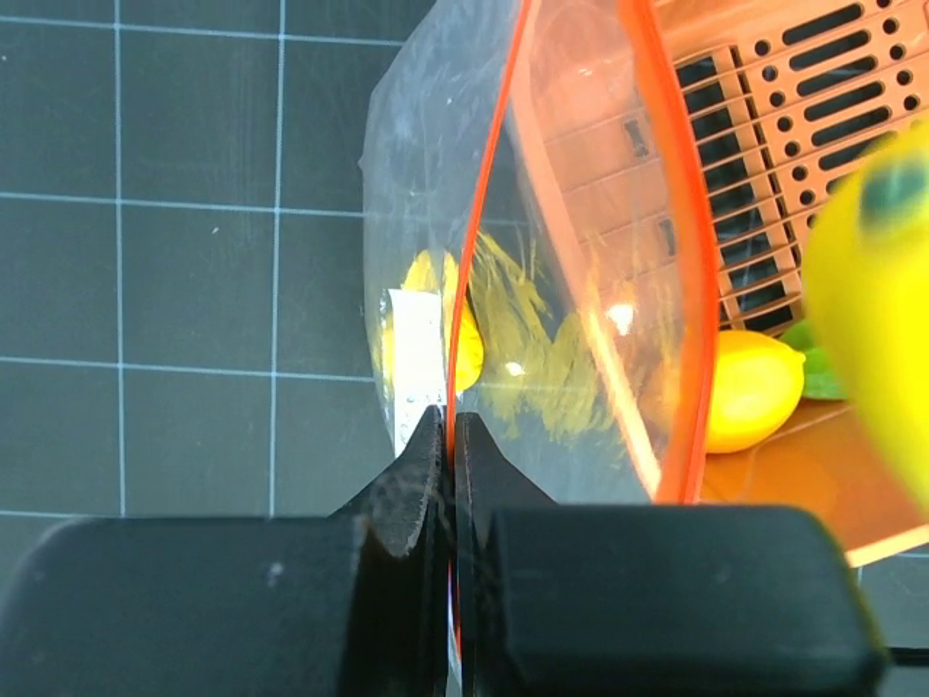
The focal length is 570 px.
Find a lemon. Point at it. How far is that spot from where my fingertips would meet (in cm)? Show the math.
Where the fingertips would meet: at (452, 421), depth ≈ 14.9 cm
Lemon: at (759, 371), depth ≈ 29.9 cm
Ahead = object depth − fingertip depth = 29.9 − 14.9 = 15.0 cm
Right of the fingertips ≈ 15.9 cm
Down from the fingertips ≈ -0.8 cm
Total distance = √(ahead² + right² + down²) = √(15.0² + 15.9² + (-0.8)²) = 21.9 cm
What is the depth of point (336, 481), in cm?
39.2
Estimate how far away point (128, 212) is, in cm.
36.7
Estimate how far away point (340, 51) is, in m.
0.356
